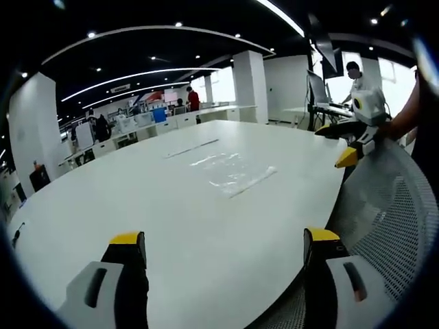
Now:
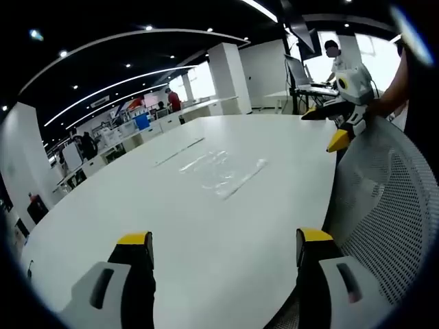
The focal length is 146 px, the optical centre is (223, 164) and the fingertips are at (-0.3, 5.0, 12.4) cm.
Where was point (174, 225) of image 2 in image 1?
[175, 217]
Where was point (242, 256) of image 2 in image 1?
[240, 255]
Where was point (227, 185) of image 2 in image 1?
[235, 185]
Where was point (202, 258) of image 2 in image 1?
[198, 253]
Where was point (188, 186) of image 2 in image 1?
[196, 181]
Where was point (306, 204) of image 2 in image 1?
[308, 214]
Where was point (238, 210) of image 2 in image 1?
[242, 210]
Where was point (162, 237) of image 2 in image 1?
[161, 229]
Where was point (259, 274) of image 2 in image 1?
[254, 274]
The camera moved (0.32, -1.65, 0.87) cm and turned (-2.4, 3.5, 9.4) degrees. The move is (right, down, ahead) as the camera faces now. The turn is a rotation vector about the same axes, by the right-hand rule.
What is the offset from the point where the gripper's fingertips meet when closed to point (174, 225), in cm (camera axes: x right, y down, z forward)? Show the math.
Same point in image 1: (175, 217)
Lens distortion: small
With the camera's turn undone = (175, 217) rotated by (2.4, -3.5, -9.4) degrees = (175, 219)
Parallax in y = 219 − 225 = -6 px, too small to triangulate
Depth by eye ≈ 26.3 cm
Right of the camera ≈ -9.8 cm
Down from the camera ≈ 12.2 cm
From the fingertips = (right, down, depth) − fingertips = (-9.8, 12.2, 26.3) − (-0.3, 5.0, 12.4) = (-9.5, 7.2, 13.9) cm
Would closing now pinch that exact spot? no
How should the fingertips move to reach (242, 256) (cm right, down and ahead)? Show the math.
Same point in image 1: (240, 255)
Lens distortion: too large to triangulate
Depth by eye ≈ 18.1 cm
Right of the camera ≈ 2.8 cm
Down from the camera ≈ 13.5 cm
From the fingertips = (right, down, depth) − fingertips = (2.8, 13.5, 18.1) − (-0.3, 5.0, 12.4) = (3.1, 8.5, 5.7) cm
Would closing now pinch that exact spot? no
